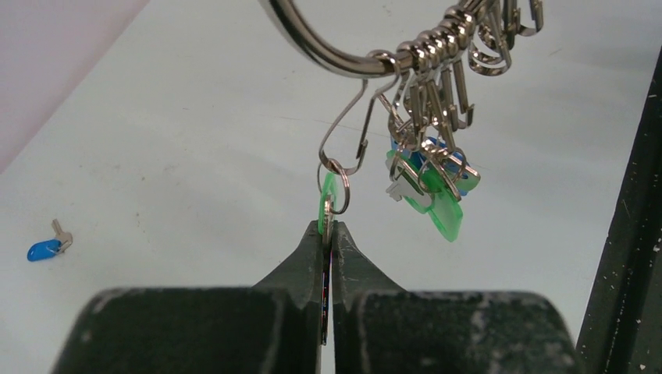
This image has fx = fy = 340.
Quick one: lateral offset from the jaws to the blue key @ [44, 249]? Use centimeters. 33.9 cm to the left to line up with the blue key @ [44, 249].
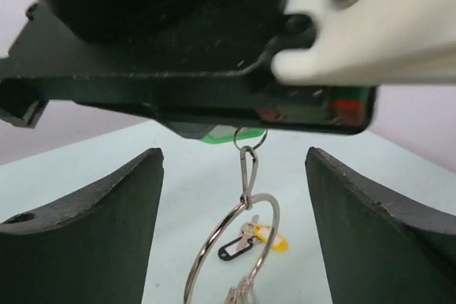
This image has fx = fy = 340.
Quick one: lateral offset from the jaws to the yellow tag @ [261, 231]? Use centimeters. 3.5 cm to the right to line up with the yellow tag @ [261, 231].
